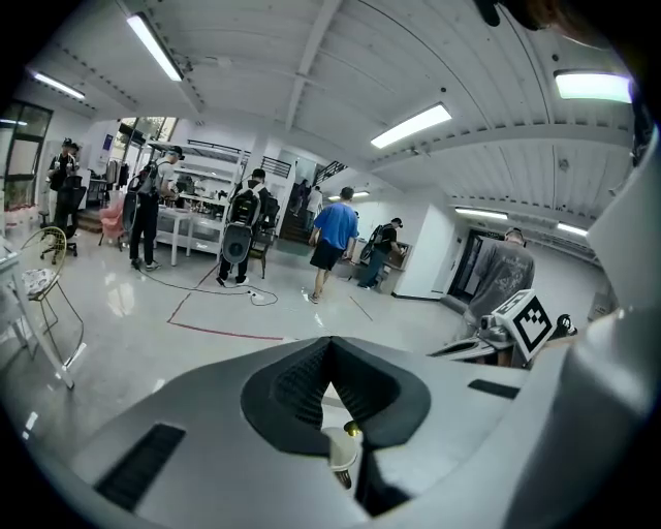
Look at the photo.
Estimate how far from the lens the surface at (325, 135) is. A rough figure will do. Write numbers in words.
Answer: two hundred sixty-six centimetres
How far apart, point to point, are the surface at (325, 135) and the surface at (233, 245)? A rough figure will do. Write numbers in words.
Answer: two hundred eighty-one centimetres
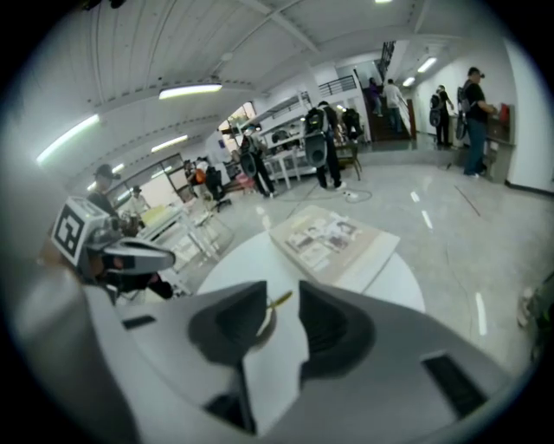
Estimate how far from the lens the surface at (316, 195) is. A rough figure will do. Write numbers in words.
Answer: two hundred seven centimetres
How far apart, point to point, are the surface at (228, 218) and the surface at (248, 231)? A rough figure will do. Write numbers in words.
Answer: ninety-nine centimetres
